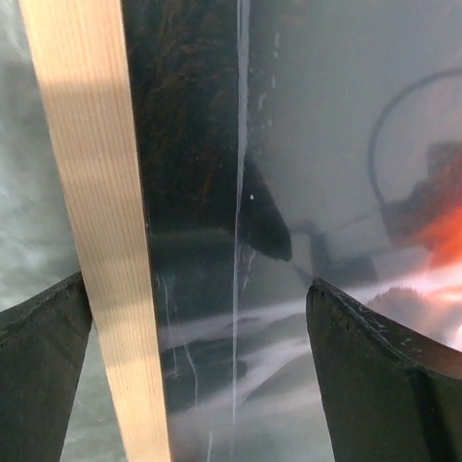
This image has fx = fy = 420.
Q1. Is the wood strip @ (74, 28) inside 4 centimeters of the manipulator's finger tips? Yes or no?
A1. no

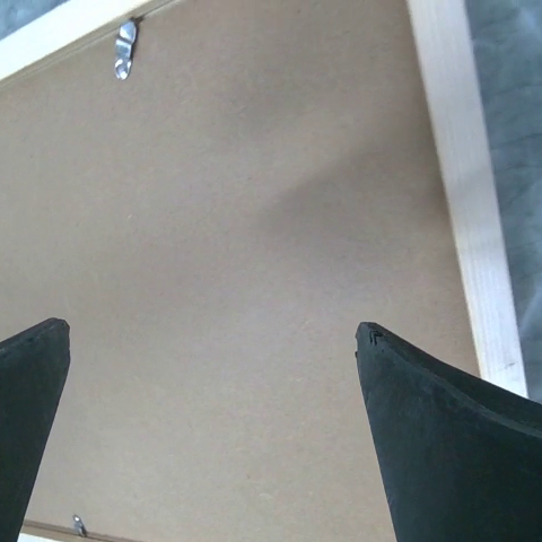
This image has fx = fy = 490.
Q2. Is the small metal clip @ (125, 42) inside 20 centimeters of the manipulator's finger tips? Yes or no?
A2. yes

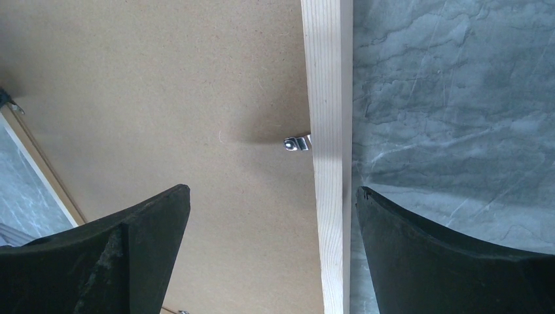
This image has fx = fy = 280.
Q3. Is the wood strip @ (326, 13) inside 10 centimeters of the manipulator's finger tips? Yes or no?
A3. yes

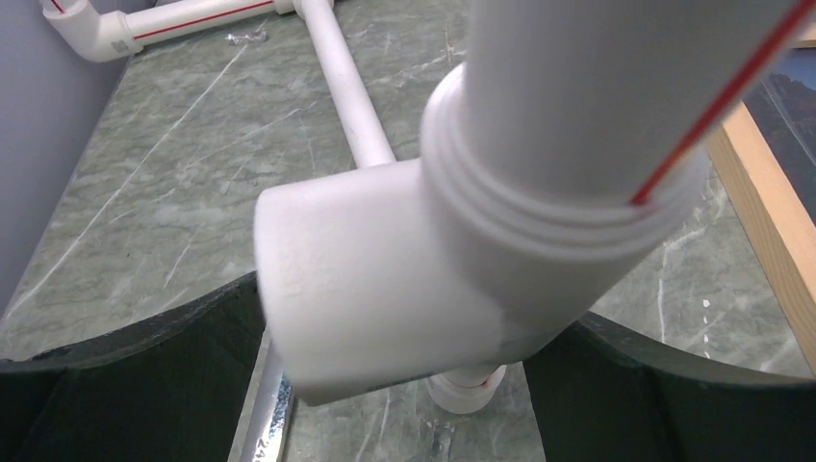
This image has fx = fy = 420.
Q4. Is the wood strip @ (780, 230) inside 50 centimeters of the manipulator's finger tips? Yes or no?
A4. yes

